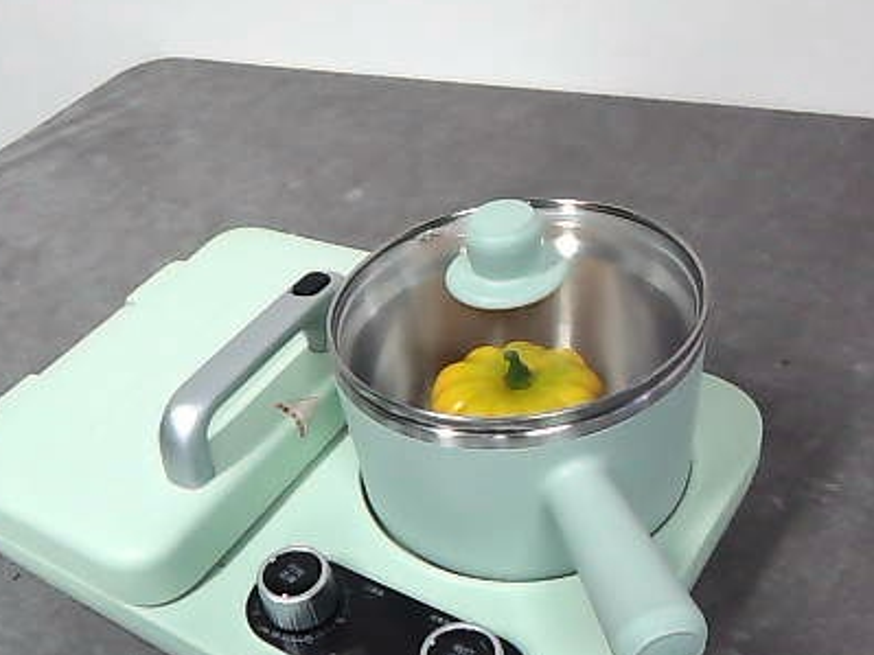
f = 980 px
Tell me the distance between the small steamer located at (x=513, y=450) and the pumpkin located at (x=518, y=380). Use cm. Roughly 5.9 centimetres in a straight line.
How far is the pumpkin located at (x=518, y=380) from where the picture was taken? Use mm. Maybe 422 millimetres.
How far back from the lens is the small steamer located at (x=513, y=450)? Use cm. I'd say 37.3 centimetres.
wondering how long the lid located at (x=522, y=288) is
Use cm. Around 15.2 centimetres, longest side.
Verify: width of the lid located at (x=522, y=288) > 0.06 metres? Yep
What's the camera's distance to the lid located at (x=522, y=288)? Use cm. About 39.2 centimetres from the camera.
